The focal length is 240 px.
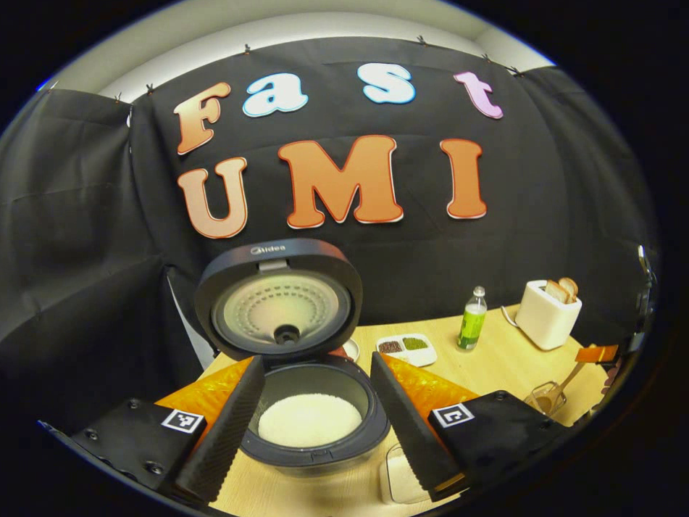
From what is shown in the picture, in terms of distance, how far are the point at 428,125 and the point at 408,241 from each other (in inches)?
17.55

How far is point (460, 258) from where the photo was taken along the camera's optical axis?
0.74 m

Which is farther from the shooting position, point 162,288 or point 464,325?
point 162,288

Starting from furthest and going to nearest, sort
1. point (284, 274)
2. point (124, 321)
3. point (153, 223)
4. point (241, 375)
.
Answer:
1. point (153, 223)
2. point (124, 321)
3. point (284, 274)
4. point (241, 375)

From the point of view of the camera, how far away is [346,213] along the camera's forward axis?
705 mm

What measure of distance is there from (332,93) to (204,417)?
879 millimetres

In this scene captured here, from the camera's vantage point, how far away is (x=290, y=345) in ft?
1.21

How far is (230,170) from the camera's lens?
0.67m

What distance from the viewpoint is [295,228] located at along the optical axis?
0.73m

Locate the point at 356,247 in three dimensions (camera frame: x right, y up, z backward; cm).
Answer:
(4.0, 3.9, -73.5)

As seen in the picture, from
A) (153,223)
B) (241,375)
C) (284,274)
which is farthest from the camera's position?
(153,223)

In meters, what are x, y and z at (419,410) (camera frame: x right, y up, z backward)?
(0.036, -0.073, -0.076)

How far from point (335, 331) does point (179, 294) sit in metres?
0.88

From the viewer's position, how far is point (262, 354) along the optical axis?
0.36 metres

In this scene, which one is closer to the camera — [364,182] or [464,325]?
[464,325]

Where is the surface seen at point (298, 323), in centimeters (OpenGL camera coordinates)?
(-7.1, -11.7, -34.9)

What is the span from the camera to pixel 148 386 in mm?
556

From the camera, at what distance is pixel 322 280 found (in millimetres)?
292

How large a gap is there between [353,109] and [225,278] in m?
0.70

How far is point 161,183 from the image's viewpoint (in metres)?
0.70

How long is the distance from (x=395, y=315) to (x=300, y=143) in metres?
0.73

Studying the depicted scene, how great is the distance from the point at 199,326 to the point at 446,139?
137.7 cm

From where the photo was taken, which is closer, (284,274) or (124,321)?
(284,274)
